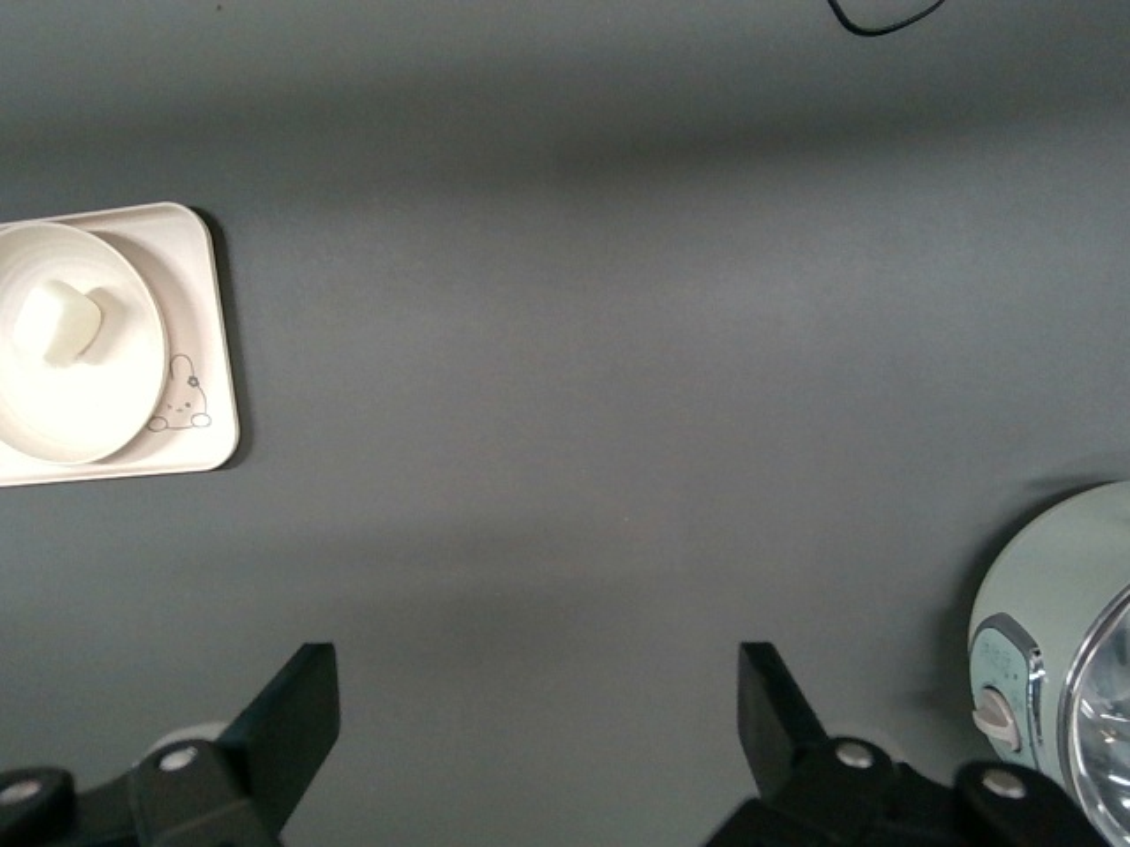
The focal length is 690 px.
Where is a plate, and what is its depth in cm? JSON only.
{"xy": [73, 413], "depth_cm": 59.3}
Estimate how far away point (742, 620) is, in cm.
54.8
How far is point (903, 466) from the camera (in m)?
0.52
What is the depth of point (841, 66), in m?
0.49
